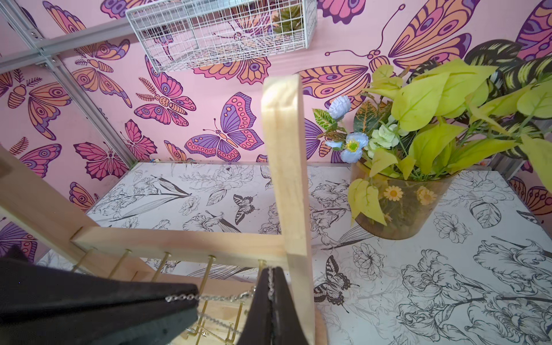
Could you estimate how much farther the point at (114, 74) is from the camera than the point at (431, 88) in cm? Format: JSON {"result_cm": 34}
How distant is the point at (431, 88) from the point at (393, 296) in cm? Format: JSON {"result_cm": 30}
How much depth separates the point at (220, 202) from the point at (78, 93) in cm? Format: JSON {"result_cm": 10}
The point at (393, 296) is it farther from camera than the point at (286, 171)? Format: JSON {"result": true}
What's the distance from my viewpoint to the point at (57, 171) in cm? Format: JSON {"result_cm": 61}
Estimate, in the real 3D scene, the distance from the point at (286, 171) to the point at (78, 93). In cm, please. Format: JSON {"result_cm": 89}
